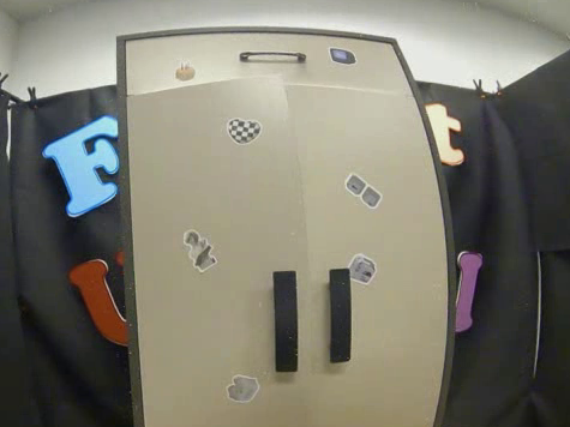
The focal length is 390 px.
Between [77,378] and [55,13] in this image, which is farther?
[55,13]

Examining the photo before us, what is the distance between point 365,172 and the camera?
0.575m

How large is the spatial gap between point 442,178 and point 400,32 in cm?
154.0

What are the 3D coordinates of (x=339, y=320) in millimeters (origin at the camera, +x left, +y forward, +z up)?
(-79, 512, -160)

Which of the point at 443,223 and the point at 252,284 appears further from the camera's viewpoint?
the point at 443,223

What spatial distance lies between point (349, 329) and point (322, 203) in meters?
0.199

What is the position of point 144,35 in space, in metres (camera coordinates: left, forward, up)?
(0.213, 0.600, 0.376)

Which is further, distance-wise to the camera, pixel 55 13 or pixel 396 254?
pixel 55 13

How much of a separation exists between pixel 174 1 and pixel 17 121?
4.256 feet

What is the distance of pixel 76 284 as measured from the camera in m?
1.029

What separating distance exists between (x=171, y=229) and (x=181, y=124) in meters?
0.180

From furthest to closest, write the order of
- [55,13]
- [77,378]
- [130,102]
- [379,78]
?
[55,13] > [77,378] > [379,78] > [130,102]

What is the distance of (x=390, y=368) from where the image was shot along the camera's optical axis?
53.4 cm

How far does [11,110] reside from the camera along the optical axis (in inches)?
42.49

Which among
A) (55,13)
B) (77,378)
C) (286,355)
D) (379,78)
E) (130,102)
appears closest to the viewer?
(286,355)

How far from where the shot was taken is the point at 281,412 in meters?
0.480

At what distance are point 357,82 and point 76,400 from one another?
1.263m

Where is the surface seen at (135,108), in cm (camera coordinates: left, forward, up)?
(21.6, 55.4, 19.3)

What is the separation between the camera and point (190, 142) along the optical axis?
1.774 feet

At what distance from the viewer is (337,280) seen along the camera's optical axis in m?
0.521

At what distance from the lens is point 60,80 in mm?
1646

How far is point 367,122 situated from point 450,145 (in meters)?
0.900

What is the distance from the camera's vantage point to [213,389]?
0.475m
